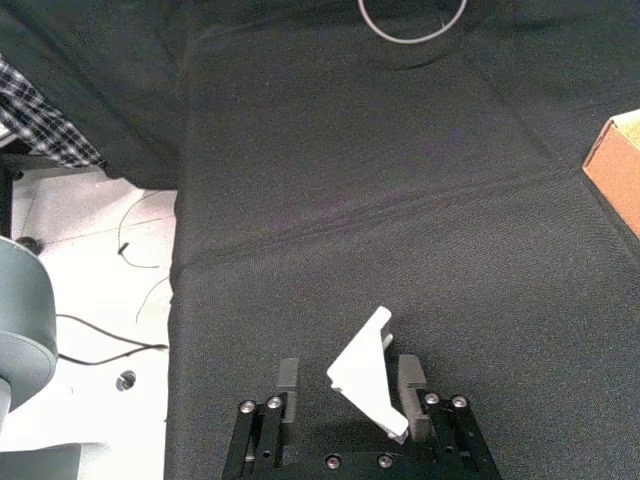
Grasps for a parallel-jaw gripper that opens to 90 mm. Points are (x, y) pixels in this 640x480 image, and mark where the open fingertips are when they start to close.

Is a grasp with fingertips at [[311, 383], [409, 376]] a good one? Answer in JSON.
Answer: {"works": true}

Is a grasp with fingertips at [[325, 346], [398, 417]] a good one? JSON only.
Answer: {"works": false, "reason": "finger_hits_object"}

